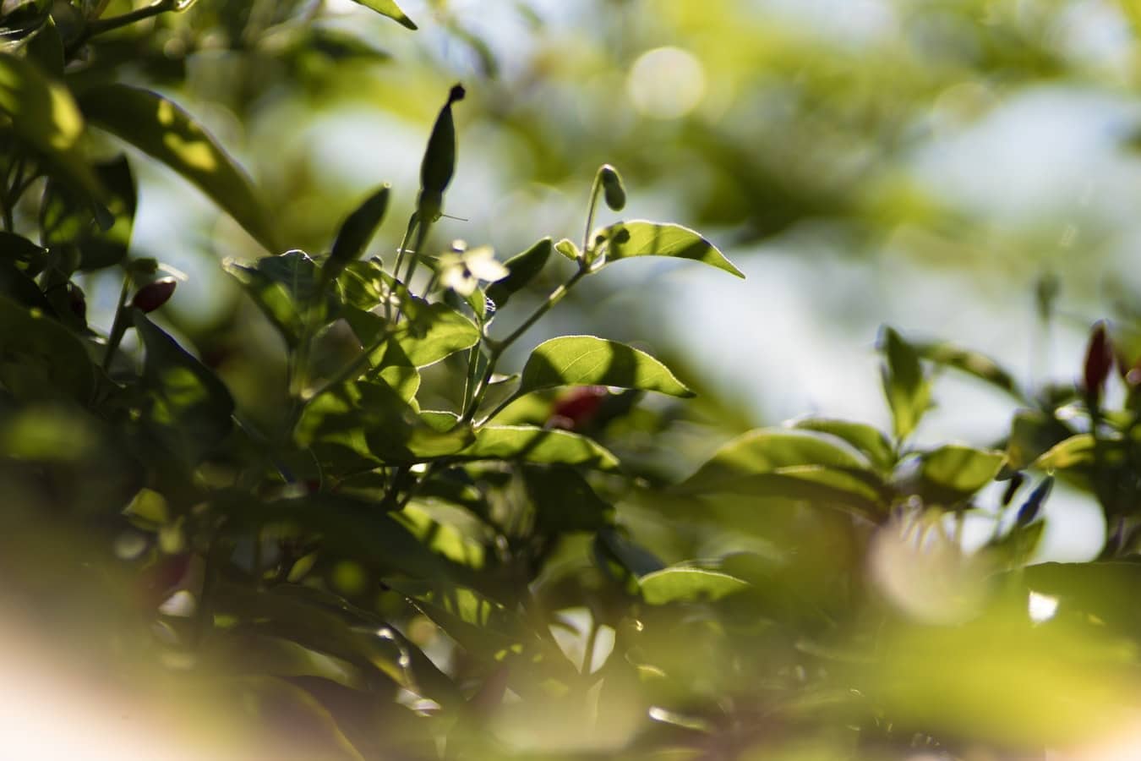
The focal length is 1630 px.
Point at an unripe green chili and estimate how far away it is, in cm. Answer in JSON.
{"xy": [439, 160], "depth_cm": 31.7}
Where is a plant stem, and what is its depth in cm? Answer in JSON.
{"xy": [117, 324], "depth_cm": 34.6}
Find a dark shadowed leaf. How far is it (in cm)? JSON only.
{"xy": [182, 396], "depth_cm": 31.0}
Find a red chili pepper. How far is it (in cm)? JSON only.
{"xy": [1098, 361], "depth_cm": 40.8}
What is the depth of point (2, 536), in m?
0.28
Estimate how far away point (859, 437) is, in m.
0.40
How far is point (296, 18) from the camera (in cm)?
47.0
